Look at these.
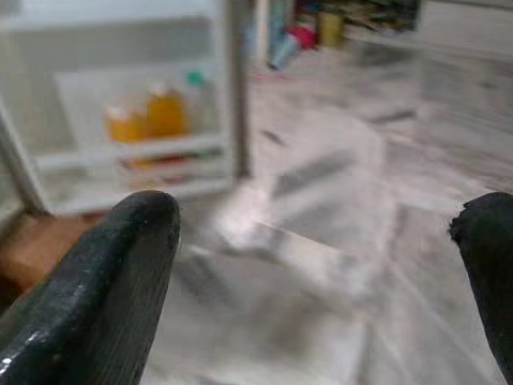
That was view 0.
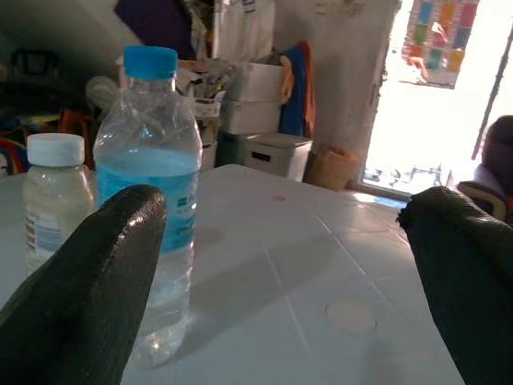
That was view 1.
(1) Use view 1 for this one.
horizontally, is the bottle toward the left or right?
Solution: Left
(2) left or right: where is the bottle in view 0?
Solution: Left
